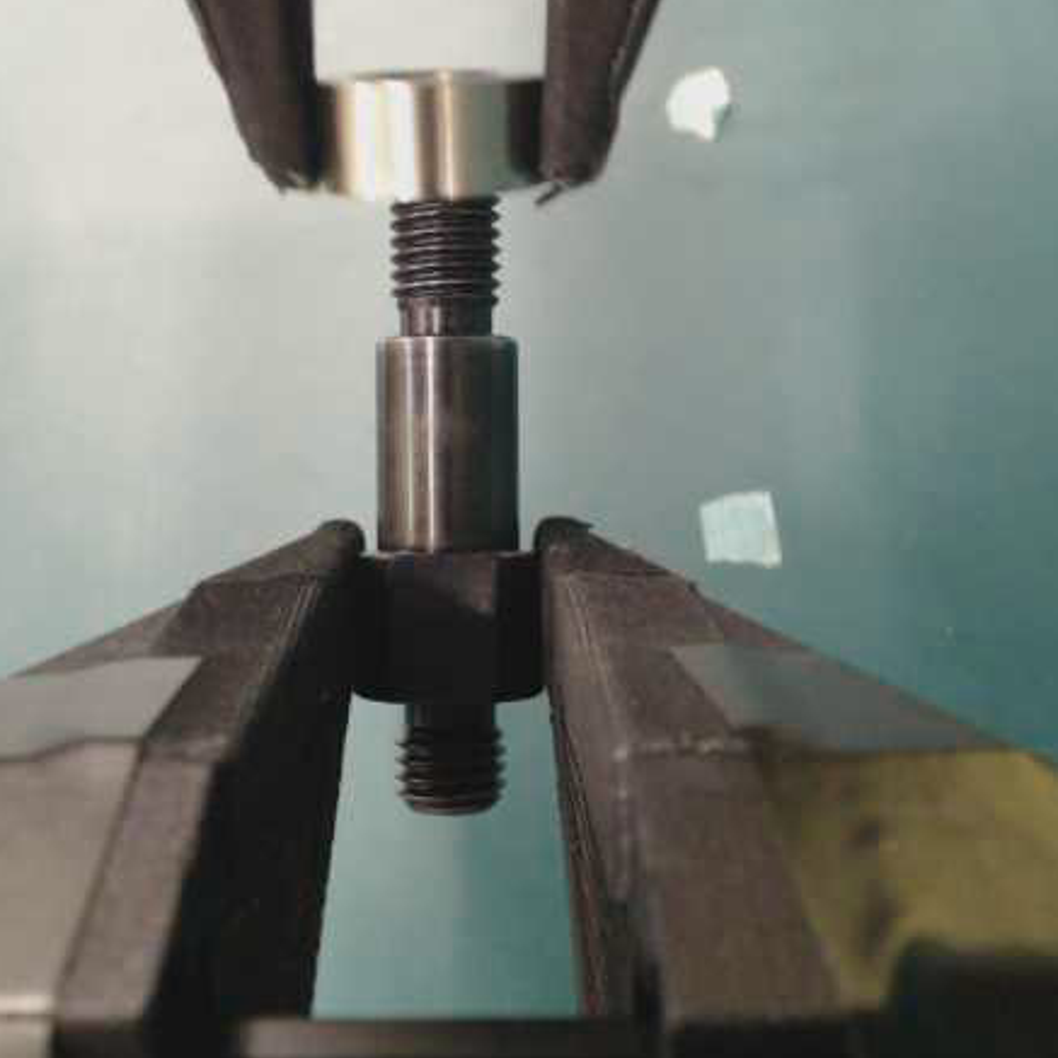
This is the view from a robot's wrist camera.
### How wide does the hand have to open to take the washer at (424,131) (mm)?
12

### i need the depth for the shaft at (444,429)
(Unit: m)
0.157

